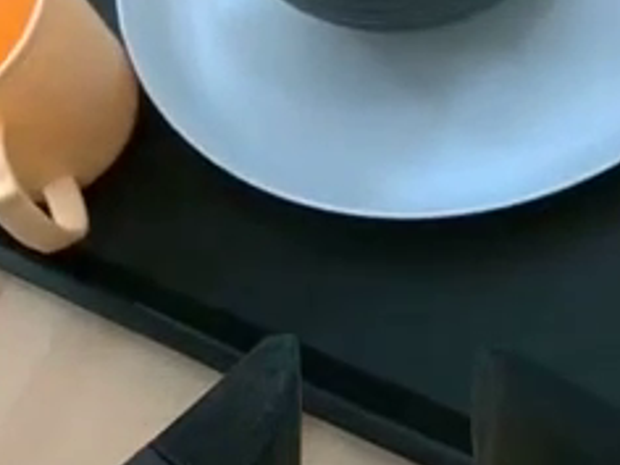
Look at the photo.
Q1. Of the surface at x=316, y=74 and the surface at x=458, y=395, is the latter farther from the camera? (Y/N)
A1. N

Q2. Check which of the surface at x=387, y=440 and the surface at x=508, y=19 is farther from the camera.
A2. the surface at x=508, y=19

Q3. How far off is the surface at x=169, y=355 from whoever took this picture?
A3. 323 millimetres

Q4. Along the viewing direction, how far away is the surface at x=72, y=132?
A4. 316 millimetres

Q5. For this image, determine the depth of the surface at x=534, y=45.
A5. 322 millimetres

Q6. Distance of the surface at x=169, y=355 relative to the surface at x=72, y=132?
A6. 91 millimetres

